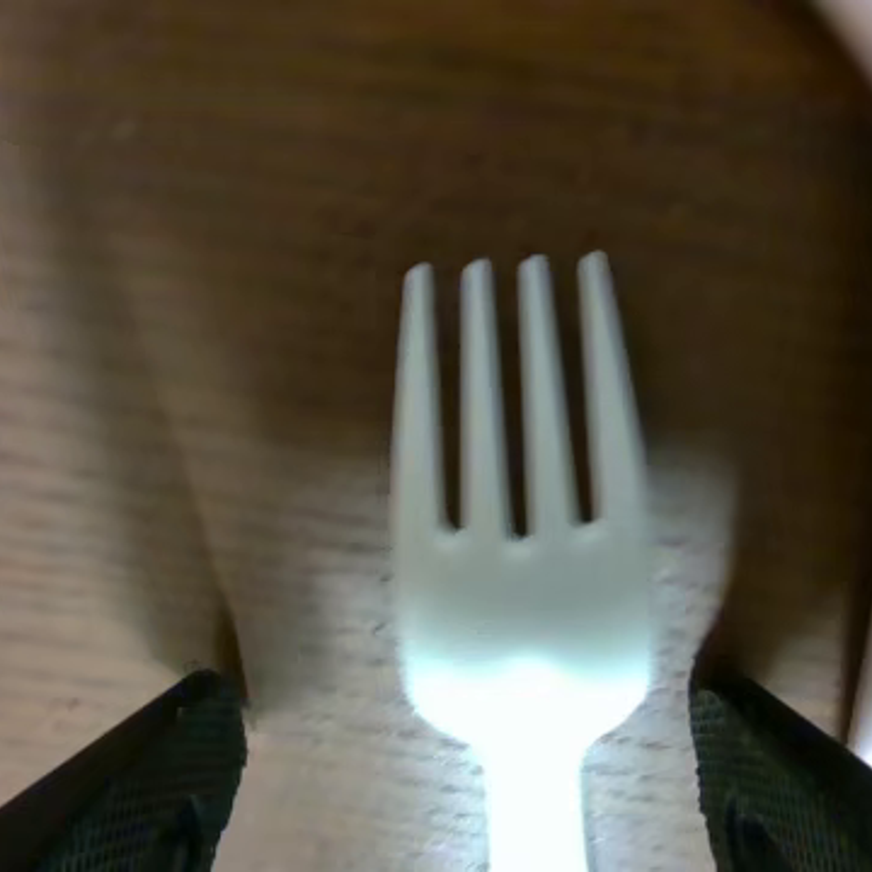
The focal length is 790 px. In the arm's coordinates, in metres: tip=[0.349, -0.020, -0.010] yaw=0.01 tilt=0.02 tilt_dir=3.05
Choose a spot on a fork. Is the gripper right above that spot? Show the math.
Fork: at (526, 609)
Spot straight below the gripper: (448, 714)
Error right in the picture ~ 0.008 m
Error up in the picture ~ 0.019 m
Picture right, in the arm's axes = (cos(yaw), sin(yaw)) = (cos(0.01), sin(0.01)) = (1.000, 0.010)
Picture up, in the arm's axes = (-sin(yaw), cos(yaw)) = (-0.010, 1.000)
Move = error right * picture right + error up * picture up = 0.008 * (1.000, 0.010) + 0.019 * (-0.010, 1.000) = (0.008, 0.019) m
New position = tip + move = (0.349, -0.020) + (0.008, 0.019) = (0.357, -0.001) m
Distance to move = sqrt(0.008**2 + 0.019**2) = 0.021 m
Lined up (within 0.02 m)? 0.021 >= 0.02, so no
